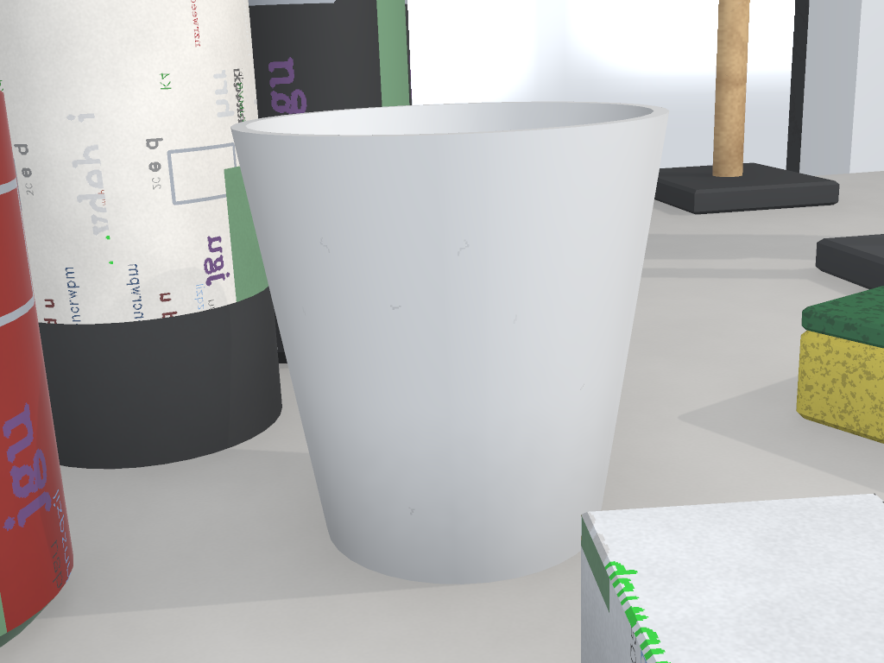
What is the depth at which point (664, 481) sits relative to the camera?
0.250m

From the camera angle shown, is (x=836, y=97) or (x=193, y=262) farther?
(x=836, y=97)

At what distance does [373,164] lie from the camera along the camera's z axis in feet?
0.566

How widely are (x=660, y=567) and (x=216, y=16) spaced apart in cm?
18.4

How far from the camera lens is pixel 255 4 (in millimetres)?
317

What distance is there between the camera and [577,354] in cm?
19.3

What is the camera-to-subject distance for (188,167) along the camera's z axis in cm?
25.8

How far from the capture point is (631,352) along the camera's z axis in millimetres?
353

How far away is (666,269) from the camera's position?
47.5cm

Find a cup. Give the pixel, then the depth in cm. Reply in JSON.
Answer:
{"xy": [456, 318], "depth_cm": 18.2}

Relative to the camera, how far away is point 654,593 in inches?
5.31

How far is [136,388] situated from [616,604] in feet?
0.544

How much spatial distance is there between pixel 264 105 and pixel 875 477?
0.210 meters

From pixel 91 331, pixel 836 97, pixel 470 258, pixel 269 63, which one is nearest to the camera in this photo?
pixel 470 258

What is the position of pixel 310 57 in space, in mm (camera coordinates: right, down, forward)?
(-42, -87, 323)

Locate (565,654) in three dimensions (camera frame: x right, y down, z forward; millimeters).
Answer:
(22, 58, 181)

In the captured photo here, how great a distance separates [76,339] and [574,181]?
14.6cm

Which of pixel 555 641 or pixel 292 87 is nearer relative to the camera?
pixel 555 641
